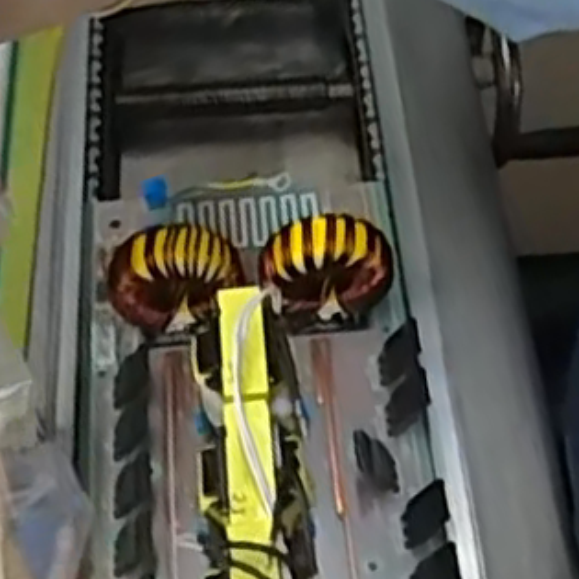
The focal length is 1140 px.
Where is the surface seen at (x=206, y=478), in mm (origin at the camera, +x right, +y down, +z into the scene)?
(-28, 64, 387)

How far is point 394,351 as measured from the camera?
1.490 feet

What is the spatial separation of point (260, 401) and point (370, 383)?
7.4 cm

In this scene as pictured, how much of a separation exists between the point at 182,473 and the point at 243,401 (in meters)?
0.057

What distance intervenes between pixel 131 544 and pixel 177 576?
0.021 m

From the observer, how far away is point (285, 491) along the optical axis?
0.379m

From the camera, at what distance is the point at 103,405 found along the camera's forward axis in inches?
17.83

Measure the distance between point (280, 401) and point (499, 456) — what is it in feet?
0.278

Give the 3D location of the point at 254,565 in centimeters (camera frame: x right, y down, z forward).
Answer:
(-1.1, 8.6, 35.6)

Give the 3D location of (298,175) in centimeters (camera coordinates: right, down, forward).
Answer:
(0.6, -6.5, 65.6)

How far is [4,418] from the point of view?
0.207m

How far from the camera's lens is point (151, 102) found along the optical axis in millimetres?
638

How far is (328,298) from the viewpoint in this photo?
18.11 inches

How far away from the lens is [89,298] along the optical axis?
487 mm

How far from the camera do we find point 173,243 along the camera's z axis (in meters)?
0.436

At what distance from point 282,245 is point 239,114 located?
0.218 metres

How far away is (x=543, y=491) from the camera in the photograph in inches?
16.20

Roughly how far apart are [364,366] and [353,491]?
55 mm
